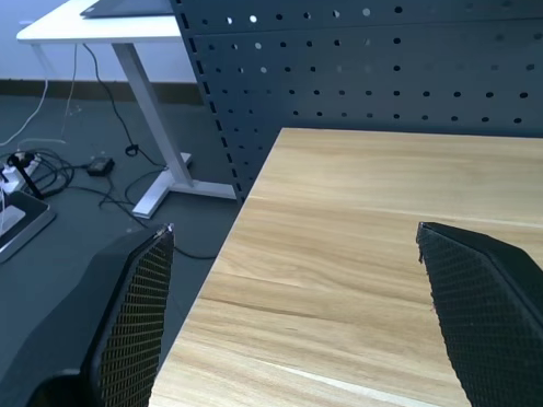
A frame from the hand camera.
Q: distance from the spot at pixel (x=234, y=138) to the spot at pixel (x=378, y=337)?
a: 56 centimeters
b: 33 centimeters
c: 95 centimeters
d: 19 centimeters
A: b
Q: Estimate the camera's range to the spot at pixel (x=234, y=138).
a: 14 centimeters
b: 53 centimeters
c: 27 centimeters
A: b
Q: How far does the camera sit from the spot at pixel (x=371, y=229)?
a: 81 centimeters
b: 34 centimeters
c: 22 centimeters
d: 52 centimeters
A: b
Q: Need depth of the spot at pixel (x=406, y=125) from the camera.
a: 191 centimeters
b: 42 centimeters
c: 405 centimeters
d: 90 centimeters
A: b
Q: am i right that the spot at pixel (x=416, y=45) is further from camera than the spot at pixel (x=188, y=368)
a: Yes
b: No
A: a
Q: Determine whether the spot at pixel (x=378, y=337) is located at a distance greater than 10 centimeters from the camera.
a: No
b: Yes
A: b
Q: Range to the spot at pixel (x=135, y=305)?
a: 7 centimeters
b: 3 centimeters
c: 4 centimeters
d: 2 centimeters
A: a
